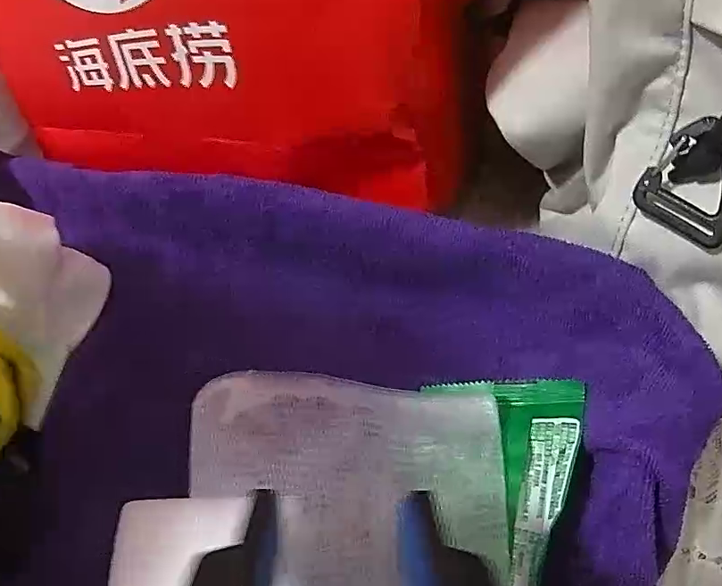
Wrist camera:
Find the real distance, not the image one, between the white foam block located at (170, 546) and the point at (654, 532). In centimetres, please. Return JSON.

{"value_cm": 12.7}

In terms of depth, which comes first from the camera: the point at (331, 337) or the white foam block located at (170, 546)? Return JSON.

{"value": "white foam block located at (170, 546)"}

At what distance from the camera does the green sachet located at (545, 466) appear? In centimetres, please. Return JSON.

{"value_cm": 14.3}

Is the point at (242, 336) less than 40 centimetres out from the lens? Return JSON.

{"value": true}

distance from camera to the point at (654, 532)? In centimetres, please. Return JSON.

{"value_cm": 12.0}

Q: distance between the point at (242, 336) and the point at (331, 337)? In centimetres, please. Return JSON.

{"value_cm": 3.5}

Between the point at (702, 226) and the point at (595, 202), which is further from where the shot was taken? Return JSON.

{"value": "point at (595, 202)"}

